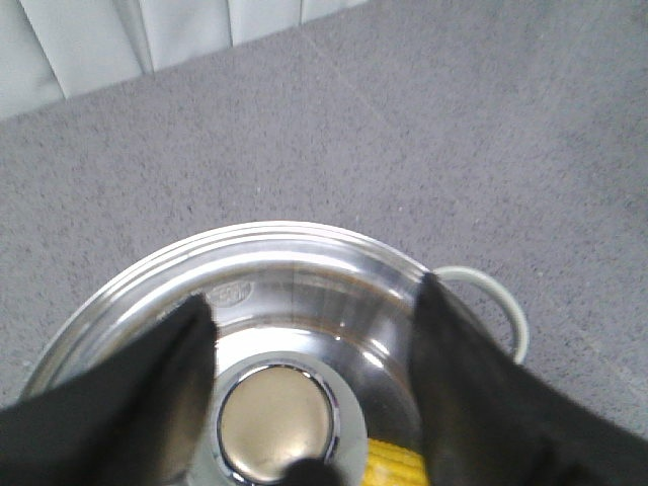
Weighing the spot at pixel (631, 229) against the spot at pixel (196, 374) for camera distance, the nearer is the spot at pixel (196, 374).
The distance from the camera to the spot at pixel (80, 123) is 20.1 inches.
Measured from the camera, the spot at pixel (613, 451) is 2.4 inches away.
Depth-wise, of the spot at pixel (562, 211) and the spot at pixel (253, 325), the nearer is the spot at pixel (253, 325).
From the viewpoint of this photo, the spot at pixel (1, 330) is 15.2 inches away.
